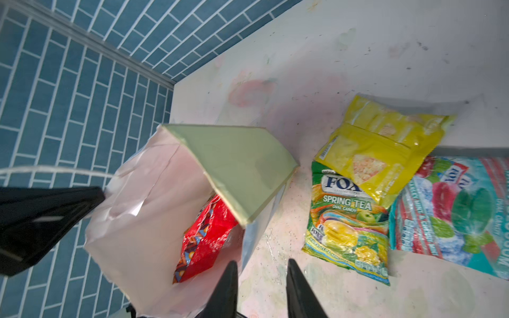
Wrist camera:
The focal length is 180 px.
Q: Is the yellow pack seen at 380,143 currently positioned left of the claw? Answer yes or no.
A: no
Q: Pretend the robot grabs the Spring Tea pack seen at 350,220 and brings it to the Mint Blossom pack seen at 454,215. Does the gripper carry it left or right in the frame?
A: right
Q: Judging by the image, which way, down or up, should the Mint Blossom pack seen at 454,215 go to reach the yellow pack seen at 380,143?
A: up
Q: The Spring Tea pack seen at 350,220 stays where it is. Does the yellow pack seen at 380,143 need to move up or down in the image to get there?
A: down
